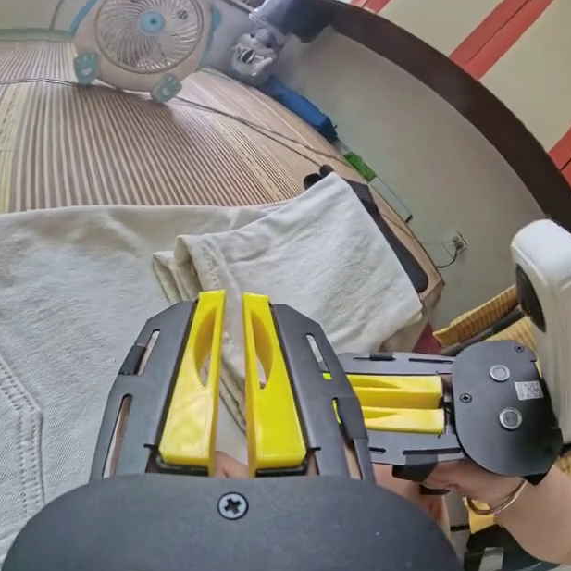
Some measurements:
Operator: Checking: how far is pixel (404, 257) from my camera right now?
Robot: About 70.5 cm.
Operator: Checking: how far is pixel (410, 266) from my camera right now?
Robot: About 69.0 cm.
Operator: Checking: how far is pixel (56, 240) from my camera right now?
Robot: About 15.5 cm.
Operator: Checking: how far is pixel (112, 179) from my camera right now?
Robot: About 26.2 cm.
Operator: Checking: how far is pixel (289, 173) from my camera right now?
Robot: About 63.4 cm.
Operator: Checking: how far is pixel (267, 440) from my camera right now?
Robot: About 6.4 cm.
